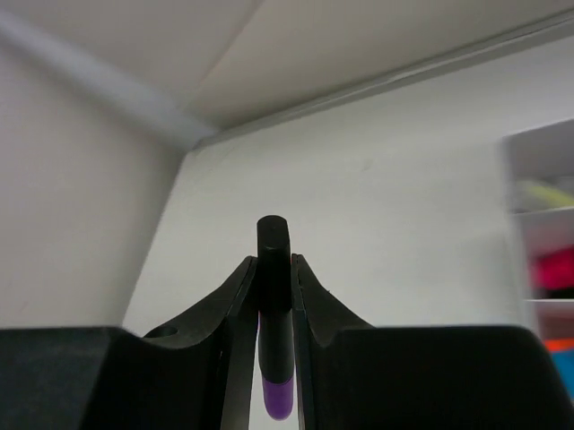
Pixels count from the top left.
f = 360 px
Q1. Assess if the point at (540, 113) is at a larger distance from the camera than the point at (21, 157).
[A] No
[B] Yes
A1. A

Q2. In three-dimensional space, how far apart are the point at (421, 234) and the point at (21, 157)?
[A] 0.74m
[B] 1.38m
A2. A

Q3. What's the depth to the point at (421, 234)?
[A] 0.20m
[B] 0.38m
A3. B

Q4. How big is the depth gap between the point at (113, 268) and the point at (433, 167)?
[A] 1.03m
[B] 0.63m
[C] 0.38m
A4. C

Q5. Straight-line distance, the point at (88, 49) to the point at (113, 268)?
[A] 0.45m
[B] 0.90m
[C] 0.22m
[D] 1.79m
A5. A

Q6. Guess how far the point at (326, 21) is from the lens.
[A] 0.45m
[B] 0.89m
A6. A

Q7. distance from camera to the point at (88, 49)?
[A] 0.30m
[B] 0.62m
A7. B

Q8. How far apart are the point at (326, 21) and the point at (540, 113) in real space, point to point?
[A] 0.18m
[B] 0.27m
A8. B

